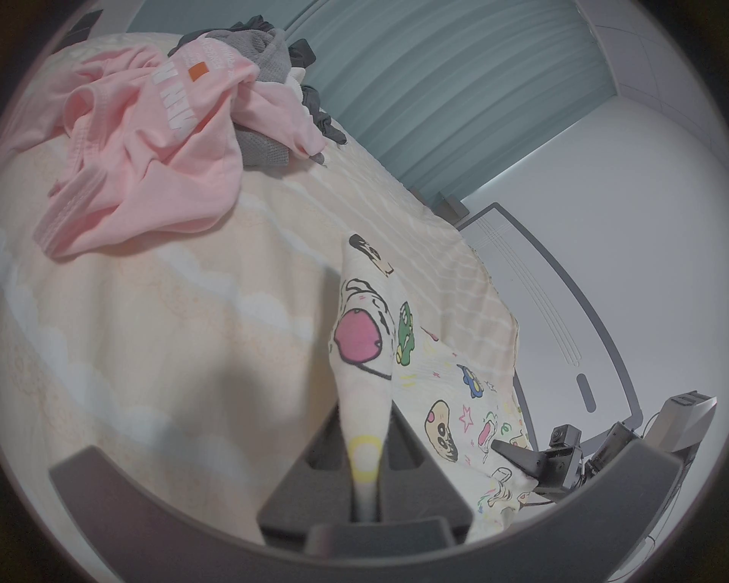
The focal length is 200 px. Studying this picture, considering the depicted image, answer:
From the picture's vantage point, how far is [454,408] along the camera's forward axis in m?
0.13

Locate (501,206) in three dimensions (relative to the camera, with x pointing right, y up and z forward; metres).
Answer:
(0.954, 0.585, 1.115)

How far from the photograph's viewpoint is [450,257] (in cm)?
62.3

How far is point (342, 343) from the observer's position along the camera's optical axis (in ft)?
0.23

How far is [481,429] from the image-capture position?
0.15 metres

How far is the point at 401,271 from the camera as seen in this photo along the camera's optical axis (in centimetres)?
29.3

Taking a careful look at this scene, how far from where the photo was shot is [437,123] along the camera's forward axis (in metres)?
1.02

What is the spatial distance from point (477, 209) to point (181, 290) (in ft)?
5.37

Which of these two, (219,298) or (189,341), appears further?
(219,298)

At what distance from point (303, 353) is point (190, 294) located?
6.9 centimetres

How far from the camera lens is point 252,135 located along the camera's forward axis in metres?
0.13

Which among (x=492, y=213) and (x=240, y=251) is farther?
(x=492, y=213)

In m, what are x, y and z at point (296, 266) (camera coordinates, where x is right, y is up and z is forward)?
(-0.050, 0.019, 0.145)

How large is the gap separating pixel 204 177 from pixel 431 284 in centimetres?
37.2

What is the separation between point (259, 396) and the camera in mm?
79

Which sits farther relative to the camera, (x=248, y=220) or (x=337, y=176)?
(x=337, y=176)

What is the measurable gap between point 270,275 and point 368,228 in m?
0.20

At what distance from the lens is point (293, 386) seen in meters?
0.10

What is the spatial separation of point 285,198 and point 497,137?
1742 millimetres

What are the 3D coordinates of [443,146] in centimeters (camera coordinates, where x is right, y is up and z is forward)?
(57.8, 104.7, 115.6)

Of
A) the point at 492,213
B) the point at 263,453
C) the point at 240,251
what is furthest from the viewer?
the point at 492,213

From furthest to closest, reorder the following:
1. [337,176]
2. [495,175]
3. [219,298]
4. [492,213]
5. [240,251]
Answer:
[495,175] > [492,213] > [337,176] > [240,251] > [219,298]

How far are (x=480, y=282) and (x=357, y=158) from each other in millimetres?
577
